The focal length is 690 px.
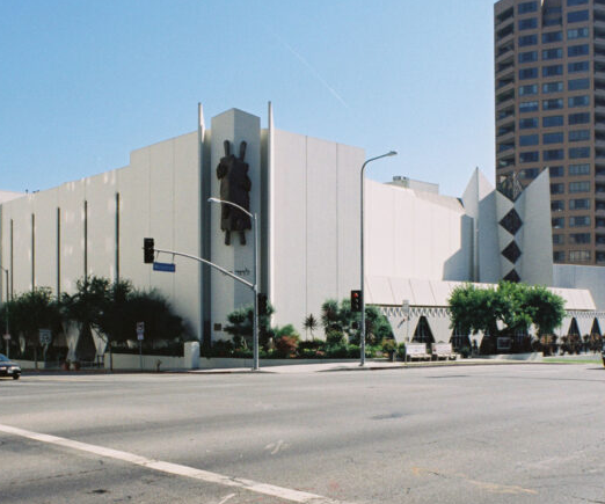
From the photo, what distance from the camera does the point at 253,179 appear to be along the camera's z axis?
5021cm

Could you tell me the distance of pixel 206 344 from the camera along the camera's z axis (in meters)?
48.6

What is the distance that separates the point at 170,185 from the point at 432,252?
97.0ft

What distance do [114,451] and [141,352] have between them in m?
41.7

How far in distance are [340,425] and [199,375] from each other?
22.8 m

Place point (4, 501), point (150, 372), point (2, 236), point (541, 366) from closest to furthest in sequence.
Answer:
point (4, 501) → point (541, 366) → point (150, 372) → point (2, 236)

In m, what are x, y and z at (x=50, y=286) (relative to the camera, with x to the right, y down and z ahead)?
(-25.30, 3.49, 68.58)

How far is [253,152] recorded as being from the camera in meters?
50.1

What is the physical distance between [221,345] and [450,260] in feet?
112

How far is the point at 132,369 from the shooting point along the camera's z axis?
51.7m

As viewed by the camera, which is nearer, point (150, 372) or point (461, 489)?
point (461, 489)

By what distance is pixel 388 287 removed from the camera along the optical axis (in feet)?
189

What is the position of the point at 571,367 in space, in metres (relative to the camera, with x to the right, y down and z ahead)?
(13.41, 5.77, 34.77)

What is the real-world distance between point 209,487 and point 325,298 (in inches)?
1784

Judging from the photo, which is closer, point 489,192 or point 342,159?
point 342,159

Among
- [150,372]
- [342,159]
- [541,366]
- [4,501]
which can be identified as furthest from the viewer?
[342,159]

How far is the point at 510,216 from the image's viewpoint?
78.2 m

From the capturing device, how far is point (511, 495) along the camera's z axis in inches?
290

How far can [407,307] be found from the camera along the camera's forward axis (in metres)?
40.1

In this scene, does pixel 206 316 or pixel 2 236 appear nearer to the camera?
pixel 206 316

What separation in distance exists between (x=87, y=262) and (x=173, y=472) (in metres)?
58.4

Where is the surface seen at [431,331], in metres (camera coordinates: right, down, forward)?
(11.42, 7.07, 61.38)

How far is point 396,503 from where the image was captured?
23.1 feet
